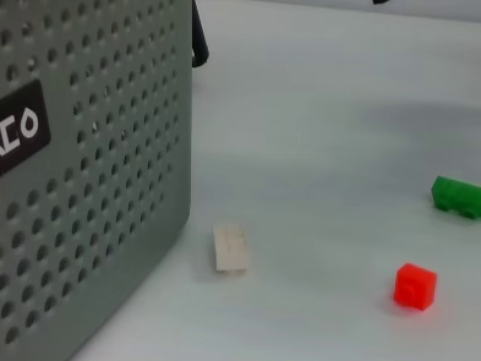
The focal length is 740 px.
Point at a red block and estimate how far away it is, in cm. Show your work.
Location: (416, 283)
Edge pixels: (395, 283), (435, 289)
Span in pixels = sqrt((435 - 395)^2 + (289 - 283)^2) = 40 px
Real span: about 1.8 cm
Depth = focal length * real span / span in pixels = 740 * 1.8 / 40 = 33.3 cm
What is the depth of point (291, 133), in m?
0.528
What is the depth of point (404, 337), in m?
0.320
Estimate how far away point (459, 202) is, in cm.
41.5
